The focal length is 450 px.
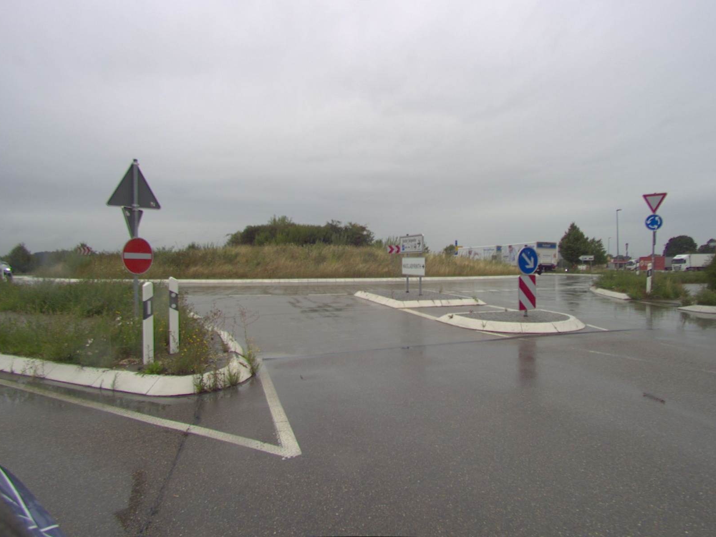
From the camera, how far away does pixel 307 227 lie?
43086mm

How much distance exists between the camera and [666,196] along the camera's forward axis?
16.3m

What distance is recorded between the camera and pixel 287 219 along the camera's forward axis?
54034 millimetres

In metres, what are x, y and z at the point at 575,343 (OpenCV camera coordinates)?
(4.44, 1.49, 9.02)

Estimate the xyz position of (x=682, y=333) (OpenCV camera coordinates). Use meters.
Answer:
(9.51, 1.84, 12.90)

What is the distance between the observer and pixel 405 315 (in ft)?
40.6

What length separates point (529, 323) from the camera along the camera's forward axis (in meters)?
8.92

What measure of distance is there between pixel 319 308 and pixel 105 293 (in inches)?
217

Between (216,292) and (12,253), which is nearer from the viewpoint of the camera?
(216,292)

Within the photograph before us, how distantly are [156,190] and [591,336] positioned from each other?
8.10m

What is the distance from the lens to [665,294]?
15.9 m

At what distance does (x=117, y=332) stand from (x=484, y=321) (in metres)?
6.71

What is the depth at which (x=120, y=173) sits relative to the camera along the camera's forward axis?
7.17 meters

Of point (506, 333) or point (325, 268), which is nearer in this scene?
point (506, 333)

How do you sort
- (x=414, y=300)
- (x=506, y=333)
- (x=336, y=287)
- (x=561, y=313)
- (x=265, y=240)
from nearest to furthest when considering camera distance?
(x=506, y=333)
(x=561, y=313)
(x=414, y=300)
(x=336, y=287)
(x=265, y=240)

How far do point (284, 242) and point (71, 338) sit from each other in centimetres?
3541

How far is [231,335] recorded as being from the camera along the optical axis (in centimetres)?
907

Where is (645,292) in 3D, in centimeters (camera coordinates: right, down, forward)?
(1043, 84, 1602)

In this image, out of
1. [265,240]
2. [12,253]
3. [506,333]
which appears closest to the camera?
[506,333]

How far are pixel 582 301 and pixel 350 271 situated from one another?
60.1 ft

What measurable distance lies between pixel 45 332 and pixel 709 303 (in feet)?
52.1

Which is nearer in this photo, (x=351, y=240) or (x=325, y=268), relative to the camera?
(x=325, y=268)

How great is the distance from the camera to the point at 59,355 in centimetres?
649
